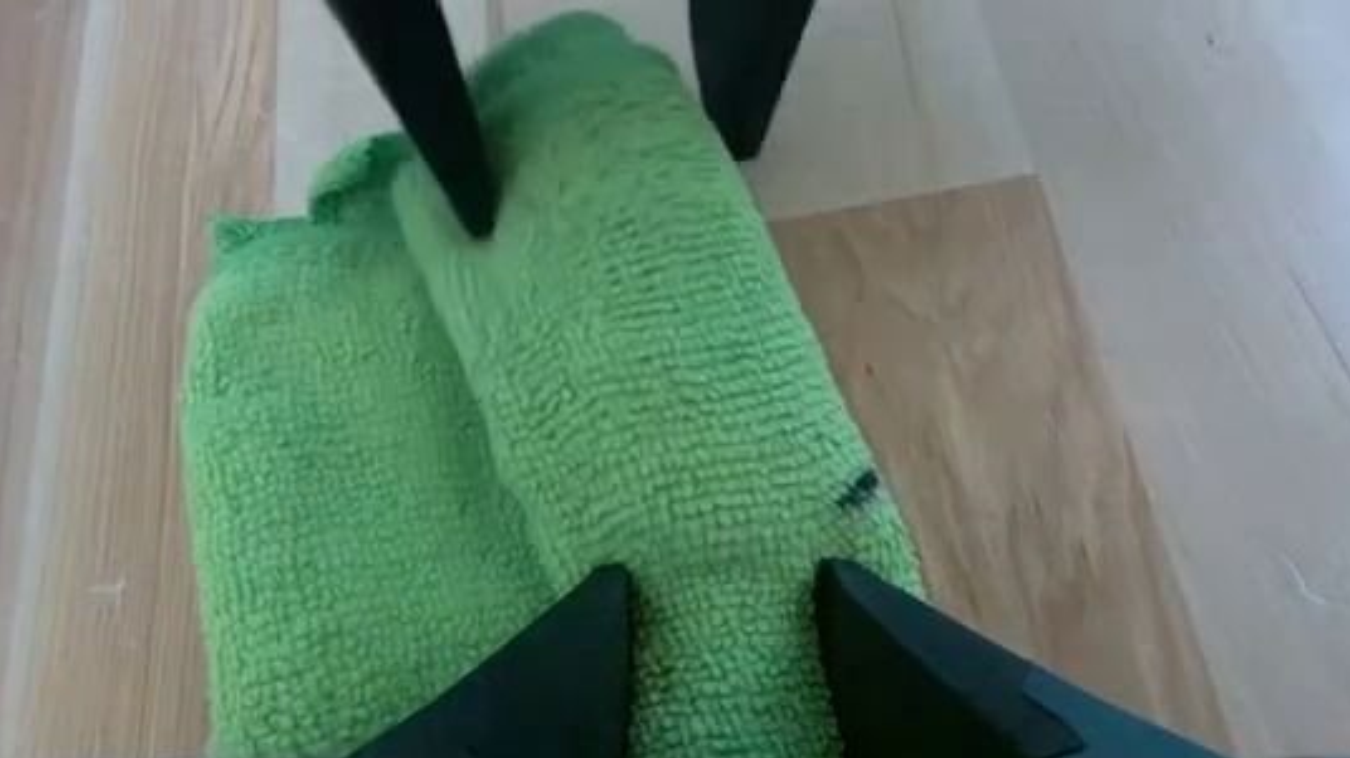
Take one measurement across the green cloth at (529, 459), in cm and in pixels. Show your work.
Physical size ≈ 9.6 cm
Edge pixels: (187, 459), (867, 459)
Apparent size = 867 − 187 = 680 px
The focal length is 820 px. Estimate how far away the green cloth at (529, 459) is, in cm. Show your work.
Depth = focal length × physical size ÷ apparent size = 820 × 9.6 ÷ 680 = 11.6 cm
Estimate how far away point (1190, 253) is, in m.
0.129
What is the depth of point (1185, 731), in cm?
11.2
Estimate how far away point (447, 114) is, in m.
0.110
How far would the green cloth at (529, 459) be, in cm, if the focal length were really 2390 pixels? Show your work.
Depth = focal length × physical size ÷ apparent size = 2390 × 9.6 ÷ 680 = 33.7 cm
